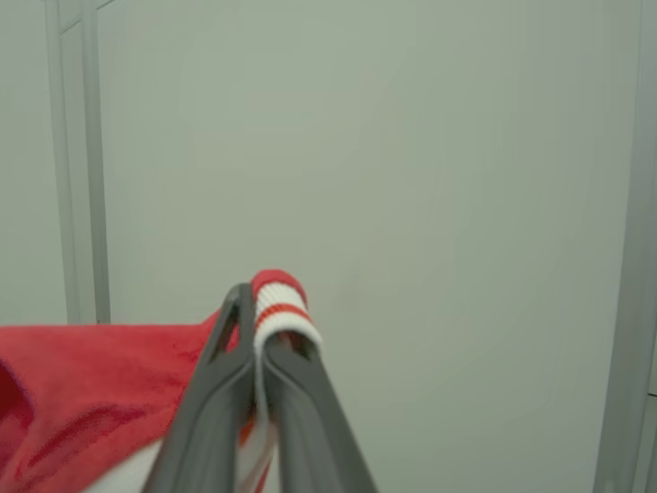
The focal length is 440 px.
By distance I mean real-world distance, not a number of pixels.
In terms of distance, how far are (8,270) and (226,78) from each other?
564 mm

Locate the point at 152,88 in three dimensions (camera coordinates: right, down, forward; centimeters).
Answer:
(-32.9, -30.0, 79.7)

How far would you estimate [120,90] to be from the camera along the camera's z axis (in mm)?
830

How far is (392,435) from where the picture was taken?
63.2 cm

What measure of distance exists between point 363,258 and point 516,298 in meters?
0.191

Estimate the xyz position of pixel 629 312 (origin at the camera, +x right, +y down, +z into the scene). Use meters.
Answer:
(0.305, 0.069, 0.508)

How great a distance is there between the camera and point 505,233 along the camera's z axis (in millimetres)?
560

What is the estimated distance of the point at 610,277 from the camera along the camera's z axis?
516 mm

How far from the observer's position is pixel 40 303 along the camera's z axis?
0.835 meters

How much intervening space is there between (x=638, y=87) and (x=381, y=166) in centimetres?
27.2

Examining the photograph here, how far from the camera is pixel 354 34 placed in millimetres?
625

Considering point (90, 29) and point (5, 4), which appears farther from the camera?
point (90, 29)

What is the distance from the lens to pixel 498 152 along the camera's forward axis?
559mm

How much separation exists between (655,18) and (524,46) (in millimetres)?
120

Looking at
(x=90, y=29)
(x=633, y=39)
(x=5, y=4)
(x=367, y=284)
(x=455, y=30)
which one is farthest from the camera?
(x=90, y=29)

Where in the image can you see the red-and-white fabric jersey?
(29,406)

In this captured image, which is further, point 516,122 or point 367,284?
point 367,284

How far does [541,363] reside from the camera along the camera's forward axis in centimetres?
54.7
